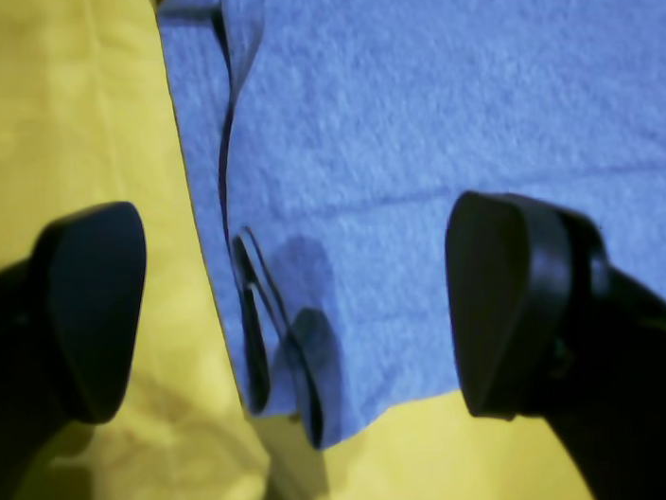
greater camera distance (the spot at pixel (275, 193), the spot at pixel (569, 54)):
The spot at pixel (569, 54)
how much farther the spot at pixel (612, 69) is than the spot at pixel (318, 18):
1.9 inches
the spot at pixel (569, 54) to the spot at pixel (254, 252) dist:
7.9 inches
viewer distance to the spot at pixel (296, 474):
7.2 inches
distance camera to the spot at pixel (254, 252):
7.9 inches
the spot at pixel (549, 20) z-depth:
11.1 inches
